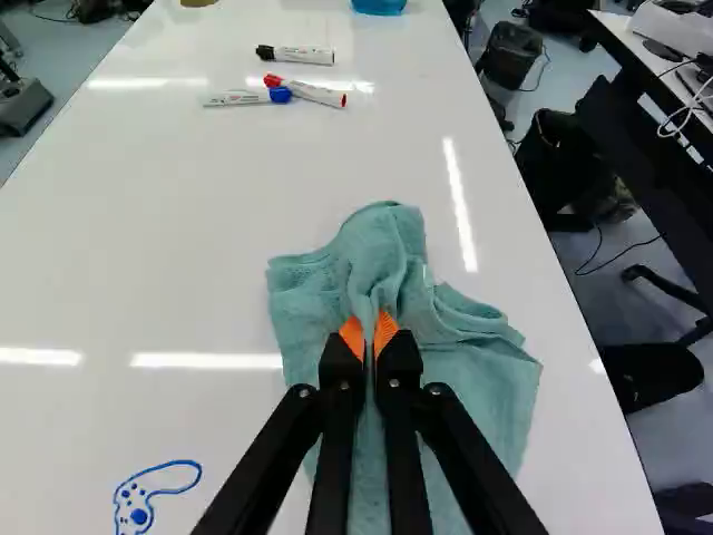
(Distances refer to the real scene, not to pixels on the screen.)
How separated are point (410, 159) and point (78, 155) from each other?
1.290 ft

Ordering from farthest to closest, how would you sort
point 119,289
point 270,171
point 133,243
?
point 270,171
point 133,243
point 119,289

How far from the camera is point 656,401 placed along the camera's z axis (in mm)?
783

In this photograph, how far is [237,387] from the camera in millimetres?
199

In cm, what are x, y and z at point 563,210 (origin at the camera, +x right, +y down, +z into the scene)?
(98.8, -34.3, 133.2)

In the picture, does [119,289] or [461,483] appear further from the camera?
[119,289]

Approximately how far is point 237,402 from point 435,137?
0.364 metres

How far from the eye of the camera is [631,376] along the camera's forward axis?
2.471 ft

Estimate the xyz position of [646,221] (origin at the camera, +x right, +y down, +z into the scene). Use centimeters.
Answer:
(149.0, -30.4, 138.5)

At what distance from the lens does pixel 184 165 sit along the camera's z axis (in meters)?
0.300

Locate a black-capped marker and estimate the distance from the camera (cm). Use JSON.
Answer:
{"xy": [304, 55], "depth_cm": 40.7}

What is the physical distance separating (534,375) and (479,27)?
3.310 m

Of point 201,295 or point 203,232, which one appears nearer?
point 201,295

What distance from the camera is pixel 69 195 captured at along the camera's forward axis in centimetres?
27.3

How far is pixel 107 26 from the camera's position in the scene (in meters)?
1.826

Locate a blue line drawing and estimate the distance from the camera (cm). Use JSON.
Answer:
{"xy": [135, 503], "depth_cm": 16.3}

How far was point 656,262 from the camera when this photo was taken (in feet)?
4.144

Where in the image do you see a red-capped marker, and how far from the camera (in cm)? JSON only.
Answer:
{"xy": [311, 93], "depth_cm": 36.0}

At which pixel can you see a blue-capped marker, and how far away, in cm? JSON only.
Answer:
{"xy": [241, 97], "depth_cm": 35.3}

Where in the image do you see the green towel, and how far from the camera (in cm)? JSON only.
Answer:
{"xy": [474, 380], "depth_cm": 19.5}

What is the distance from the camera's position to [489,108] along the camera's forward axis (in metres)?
0.385

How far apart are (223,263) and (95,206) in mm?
161
